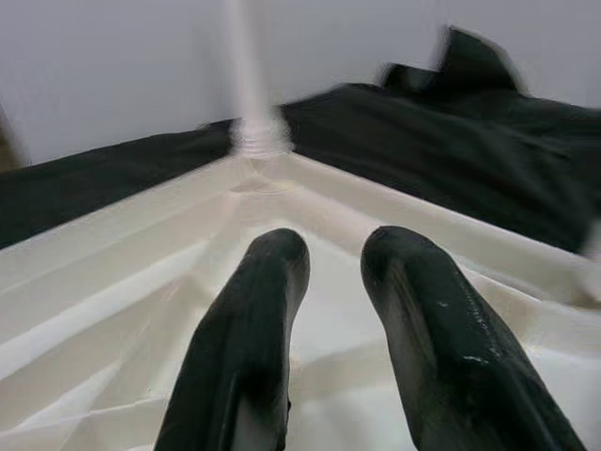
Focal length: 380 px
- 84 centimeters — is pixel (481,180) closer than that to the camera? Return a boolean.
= True
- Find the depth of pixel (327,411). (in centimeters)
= 16.7
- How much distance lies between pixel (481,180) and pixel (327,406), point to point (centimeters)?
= 31.3
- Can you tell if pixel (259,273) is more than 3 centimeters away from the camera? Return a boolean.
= True
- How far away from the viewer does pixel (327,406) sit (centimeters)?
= 16.8
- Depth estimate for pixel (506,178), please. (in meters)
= 0.398
